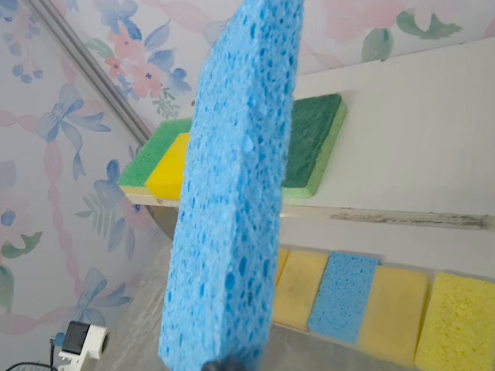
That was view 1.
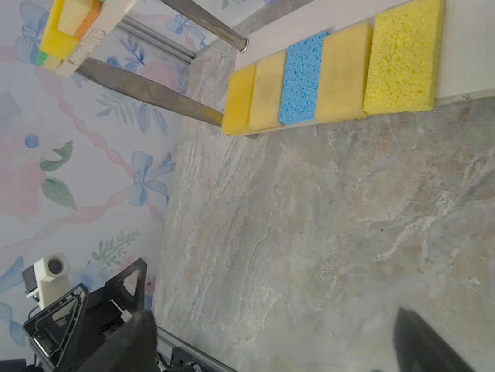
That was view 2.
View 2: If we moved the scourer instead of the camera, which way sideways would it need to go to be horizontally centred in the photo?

left

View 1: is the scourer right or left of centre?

right

